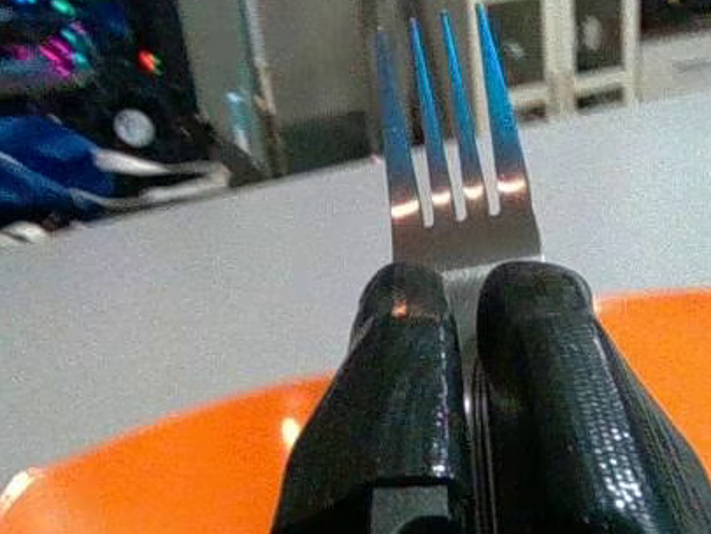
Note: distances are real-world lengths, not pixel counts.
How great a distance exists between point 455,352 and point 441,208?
4.4 cm

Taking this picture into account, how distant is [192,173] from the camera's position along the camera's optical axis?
0.925 m

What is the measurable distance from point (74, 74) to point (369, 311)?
1111 millimetres

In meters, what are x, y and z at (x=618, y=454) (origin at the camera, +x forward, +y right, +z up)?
(0.059, 0.022, -0.016)

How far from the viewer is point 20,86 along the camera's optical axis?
3.379 feet

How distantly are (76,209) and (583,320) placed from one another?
2.849 feet

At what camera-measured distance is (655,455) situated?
60 millimetres

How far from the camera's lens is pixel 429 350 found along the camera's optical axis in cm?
7.4

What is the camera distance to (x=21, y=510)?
26.4 cm

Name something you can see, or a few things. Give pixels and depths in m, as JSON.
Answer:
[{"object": "metal fork", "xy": [466, 234], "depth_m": 0.114}]

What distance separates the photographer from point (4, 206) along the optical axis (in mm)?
835

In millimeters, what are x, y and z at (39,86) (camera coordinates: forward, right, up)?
(1020, -438, 251)

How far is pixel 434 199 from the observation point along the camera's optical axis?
12.0 centimetres

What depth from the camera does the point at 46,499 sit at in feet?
0.881

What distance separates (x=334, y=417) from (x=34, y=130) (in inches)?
36.46
